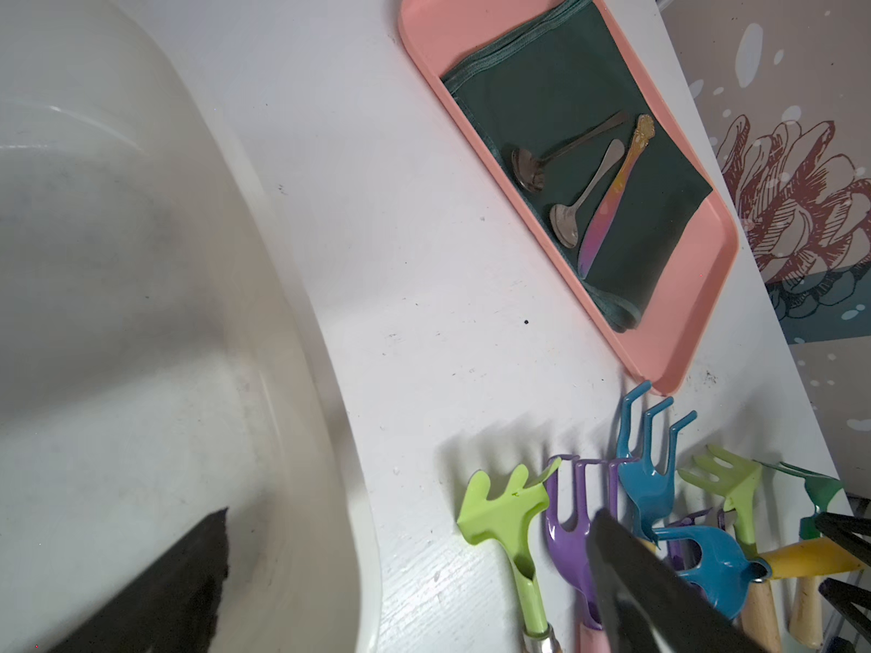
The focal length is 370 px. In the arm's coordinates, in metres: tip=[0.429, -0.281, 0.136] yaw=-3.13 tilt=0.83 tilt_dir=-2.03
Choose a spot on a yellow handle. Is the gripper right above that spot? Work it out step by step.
Yellow handle: at (819, 556)
Where the gripper would land: (361, 499)
Offset right in the picture: about 0.395 m
Offset up in the picture: about -0.078 m
Picture right, in the arm's axes = (cos(yaw), sin(yaw)) = (cos(-3.13), sin(-3.13)) = (-1.000, -0.012)
Picture up, in the arm's axes = (-sin(yaw), cos(yaw)) = (0.012, -1.000)
Move = offset right * picture right + offset up * picture up = 0.395 * (-1.000, -0.012) + (-0.078) * (0.012, -1.000) = (-0.396, 0.073) m
Target = tip + move = (0.429, -0.281) + (-0.396, 0.073) = (0.033, -0.208) m
Distance to move = sqrt((-0.396)^2 + 0.073^2) = 0.403 m
Lined up (within 0.02 m)? 0.403 >= 0.02, so no
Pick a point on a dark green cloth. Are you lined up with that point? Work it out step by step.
Dark green cloth: at (543, 82)
Where the gripper would land: (361, 499)
Offset right in the picture: about 0.185 m
Offset up in the picture: about 0.301 m
Picture right, in the arm's axes = (cos(yaw), sin(yaw)) = (cos(-3.13), sin(-3.13)) = (-1.000, -0.012)
Picture up, in the arm's axes = (-sin(yaw), cos(yaw)) = (0.012, -1.000)
Move = offset right * picture right + offset up * picture up = 0.185 * (-1.000, -0.012) + 0.301 * (0.012, -1.000) = (-0.181, -0.303) m
Target = tip + move = (0.429, -0.281) + (-0.181, -0.303) = (0.248, -0.584) m
Distance to move = sqrt((-0.181)^2 + (-0.303)^2) = 0.353 m
Lined up (within 0.02 m)? 0.353 >= 0.02, so no
